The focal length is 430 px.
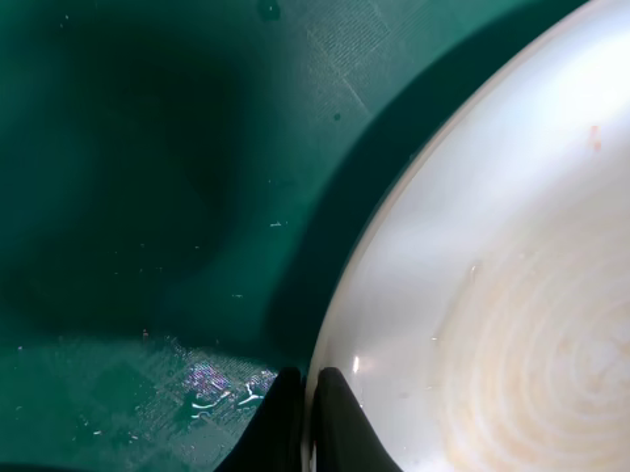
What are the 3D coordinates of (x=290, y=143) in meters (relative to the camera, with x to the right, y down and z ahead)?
(-0.005, -0.019, 0.086)

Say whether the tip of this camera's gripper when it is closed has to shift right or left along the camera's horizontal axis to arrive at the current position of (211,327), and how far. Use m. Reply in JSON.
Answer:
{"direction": "left", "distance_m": 0.021}

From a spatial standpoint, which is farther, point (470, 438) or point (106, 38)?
point (470, 438)

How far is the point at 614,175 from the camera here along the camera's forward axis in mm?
101

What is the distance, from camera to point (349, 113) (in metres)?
0.086

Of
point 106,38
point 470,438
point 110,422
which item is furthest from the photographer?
point 470,438

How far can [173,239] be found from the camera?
87 millimetres

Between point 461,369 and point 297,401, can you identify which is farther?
point 461,369

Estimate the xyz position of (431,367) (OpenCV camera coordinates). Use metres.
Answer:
(0.030, 0.034, 0.109)

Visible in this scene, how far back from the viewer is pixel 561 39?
8.9 cm

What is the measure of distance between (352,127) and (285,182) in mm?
18

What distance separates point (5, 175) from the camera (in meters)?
0.078

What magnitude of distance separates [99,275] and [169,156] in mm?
29

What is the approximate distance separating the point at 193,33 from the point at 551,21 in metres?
0.072

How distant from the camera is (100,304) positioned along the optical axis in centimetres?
8.9

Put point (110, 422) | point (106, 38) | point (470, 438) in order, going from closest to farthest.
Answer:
point (106, 38) → point (110, 422) → point (470, 438)

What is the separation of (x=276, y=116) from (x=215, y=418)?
2.90 inches

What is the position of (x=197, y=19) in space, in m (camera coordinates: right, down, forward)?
(-0.021, -0.039, 0.076)

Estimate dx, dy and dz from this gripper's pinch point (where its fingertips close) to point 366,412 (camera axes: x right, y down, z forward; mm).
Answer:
(16, 12, 15)

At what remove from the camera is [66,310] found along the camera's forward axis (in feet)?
0.289

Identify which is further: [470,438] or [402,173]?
[470,438]

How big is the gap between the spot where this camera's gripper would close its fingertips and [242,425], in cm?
2.4

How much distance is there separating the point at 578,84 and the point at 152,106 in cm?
8.9

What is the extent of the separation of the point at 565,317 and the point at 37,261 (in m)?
0.126

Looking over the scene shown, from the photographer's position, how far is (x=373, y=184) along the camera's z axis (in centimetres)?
9.1

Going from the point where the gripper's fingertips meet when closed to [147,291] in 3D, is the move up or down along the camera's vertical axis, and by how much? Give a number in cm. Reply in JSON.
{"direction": "up", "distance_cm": 2.2}

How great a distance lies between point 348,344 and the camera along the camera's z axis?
10.3 centimetres
